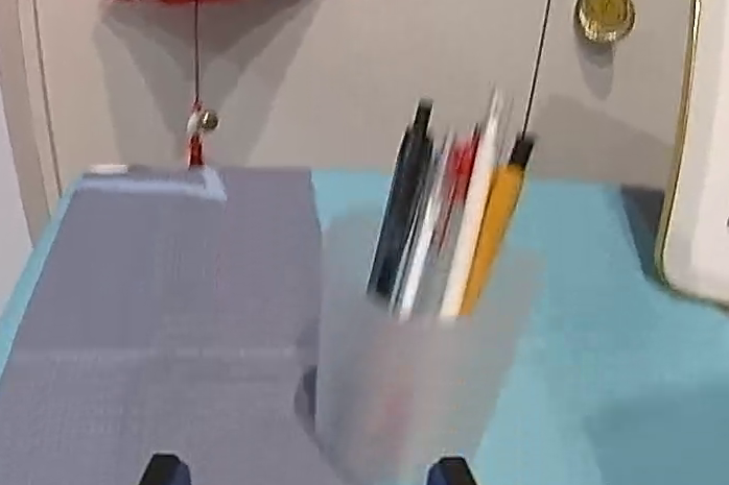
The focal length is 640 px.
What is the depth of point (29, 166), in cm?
63.7
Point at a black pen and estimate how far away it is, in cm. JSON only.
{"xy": [415, 146], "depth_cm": 22.7}
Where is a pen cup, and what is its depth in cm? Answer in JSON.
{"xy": [403, 390], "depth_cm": 21.3}
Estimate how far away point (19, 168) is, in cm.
61.1
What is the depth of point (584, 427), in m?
0.282
